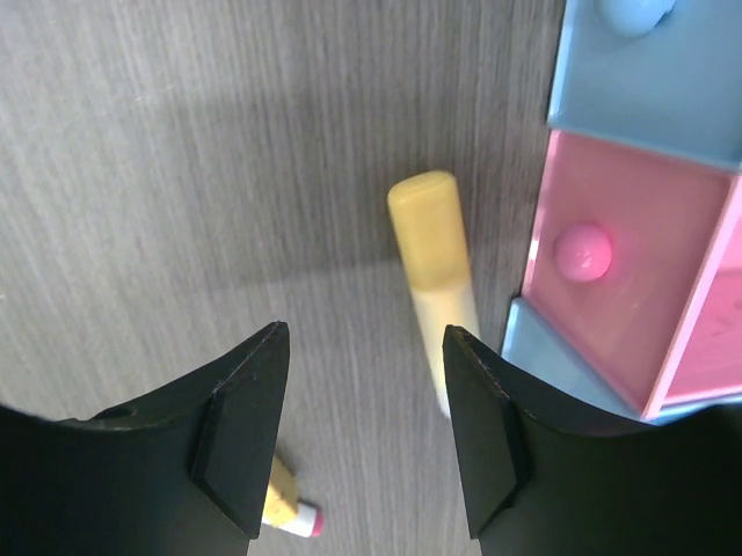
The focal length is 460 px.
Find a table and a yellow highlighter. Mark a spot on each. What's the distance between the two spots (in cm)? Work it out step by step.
Table: at (174, 174), depth ≈ 14.5 cm
Yellow highlighter: at (431, 272), depth ≈ 16.3 cm
Difference in the image plane ≈ 9.0 cm
Depth difference = 16.3 − 14.5 = 1.8 cm
Straight-line distance = √(difference in the image plane² + depth difference²) = √(9.0² + 1.8²) = 9.2 cm
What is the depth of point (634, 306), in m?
0.136
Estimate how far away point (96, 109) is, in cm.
13.1
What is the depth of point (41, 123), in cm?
13.0
